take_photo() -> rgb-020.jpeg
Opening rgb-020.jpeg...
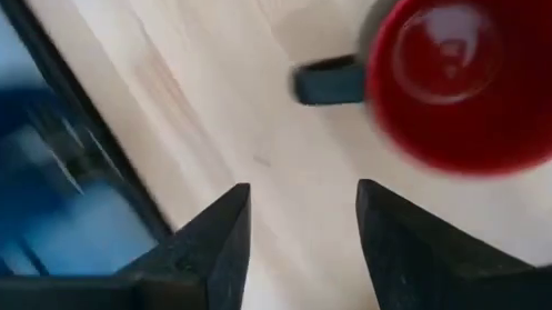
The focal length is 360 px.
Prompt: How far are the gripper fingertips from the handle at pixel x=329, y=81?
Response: Around 15.0 cm

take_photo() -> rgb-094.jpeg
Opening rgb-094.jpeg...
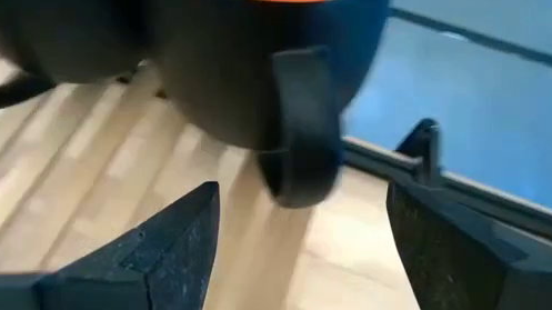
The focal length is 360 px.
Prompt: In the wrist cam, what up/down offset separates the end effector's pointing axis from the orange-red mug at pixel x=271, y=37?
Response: 4.6 cm up

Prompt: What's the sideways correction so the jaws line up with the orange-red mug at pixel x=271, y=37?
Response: 1.1 cm to the left

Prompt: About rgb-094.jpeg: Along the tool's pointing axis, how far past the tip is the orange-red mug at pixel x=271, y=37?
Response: Around 2.0 cm

